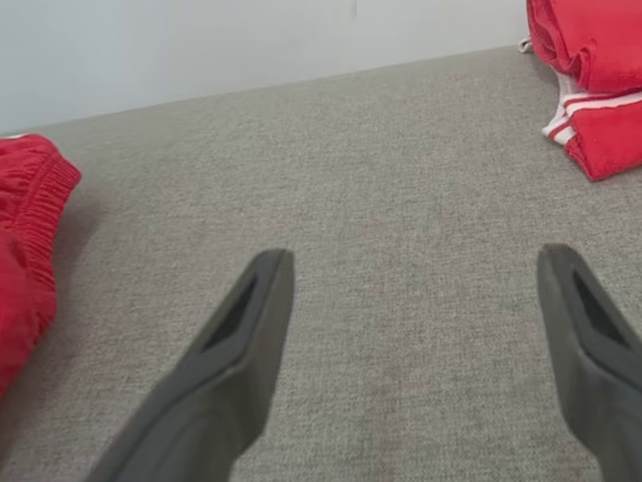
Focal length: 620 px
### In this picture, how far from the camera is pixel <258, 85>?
Looks like 59.8 centimeters.

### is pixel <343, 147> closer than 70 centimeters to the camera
yes

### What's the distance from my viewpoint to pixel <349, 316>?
20.8 centimeters.

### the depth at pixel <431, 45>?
The camera is 54.3 centimeters from pixel <431, 45>.

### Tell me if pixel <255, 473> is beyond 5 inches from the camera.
yes

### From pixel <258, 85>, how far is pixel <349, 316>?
Estimated: 43.1 centimeters.

